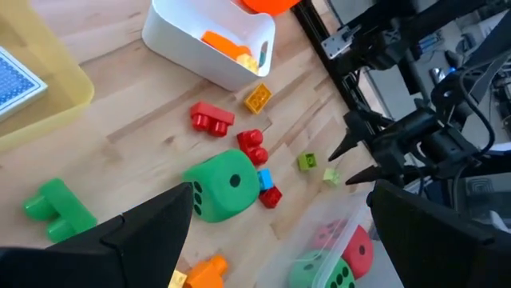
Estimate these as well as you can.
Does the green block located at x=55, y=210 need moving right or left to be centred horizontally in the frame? right
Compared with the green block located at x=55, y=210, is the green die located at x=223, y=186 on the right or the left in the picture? right
